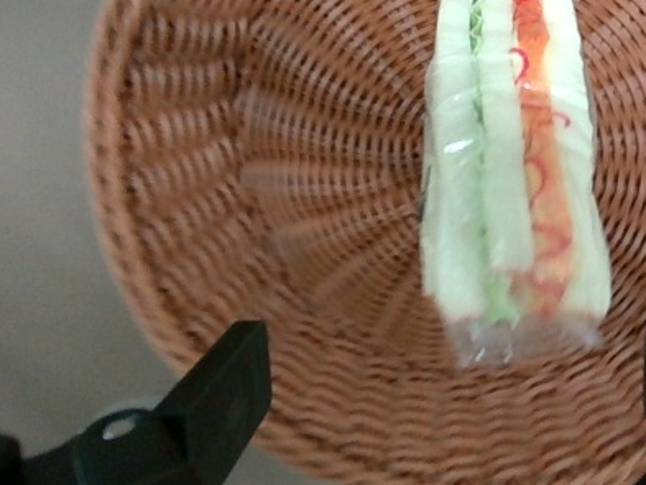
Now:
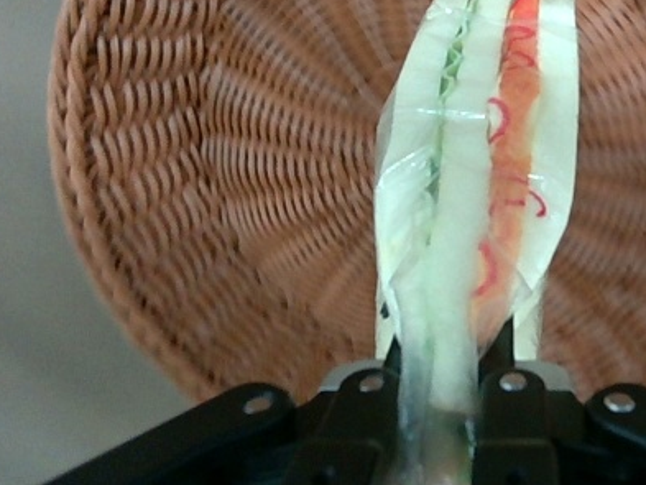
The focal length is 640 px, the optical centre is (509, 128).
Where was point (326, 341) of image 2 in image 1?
[387, 368]
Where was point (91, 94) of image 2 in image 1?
[128, 128]
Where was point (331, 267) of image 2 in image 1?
[387, 287]
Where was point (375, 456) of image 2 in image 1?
on the gripper
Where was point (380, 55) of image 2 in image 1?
[419, 56]
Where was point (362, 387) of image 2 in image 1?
on the gripper
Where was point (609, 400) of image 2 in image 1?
on the gripper
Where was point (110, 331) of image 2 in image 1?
[157, 385]
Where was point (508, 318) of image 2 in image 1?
moved
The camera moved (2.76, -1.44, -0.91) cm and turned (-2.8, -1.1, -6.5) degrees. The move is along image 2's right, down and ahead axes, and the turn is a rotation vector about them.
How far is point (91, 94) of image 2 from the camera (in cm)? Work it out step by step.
Match in image 1: (128, 128)
Lens distortion: small
Corrected for the turn = (128, 128) rotated by (2.8, 1.1, 6.5) degrees = (148, 55)
Shift in x = 148 - 91 = 57 px
Pixels from centre = 148 - 509 = -361 px
Depth = (focal length * move right - pixels from centre * move ahead) / shift = (640 * 2.76 - (-361) * (-0.91)) / 57 = (1766.4 - 328.51) / 57 = 1437.89 / 57 = 25.2 cm
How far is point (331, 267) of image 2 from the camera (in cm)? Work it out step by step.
Match in image 1: (387, 287)
Lens distortion: small
Corrected for the turn = (387, 287) rotated by (2.8, 1.1, 6.5) degrees = (386, 240)
Shift in x = 386 - 331 = 55 px
Pixels from centre = 386 - 509 = -123 px
Depth = (focal length * move right - pixels from centre * move ahead) / shift = (640 * 2.76 - (-123) * (-0.91)) / 55 = (1766.4 - 111.93) / 55 = 1654.47 / 55 = 30.1 cm
